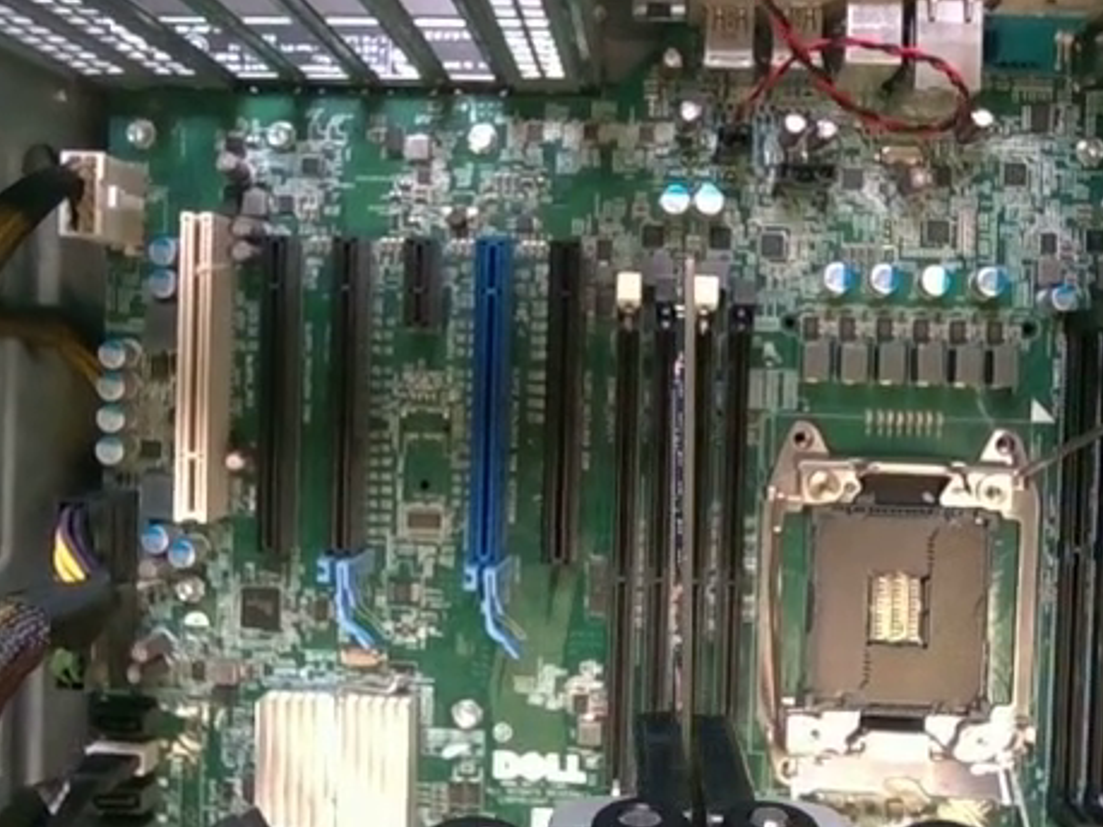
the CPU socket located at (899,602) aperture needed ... 78 mm.
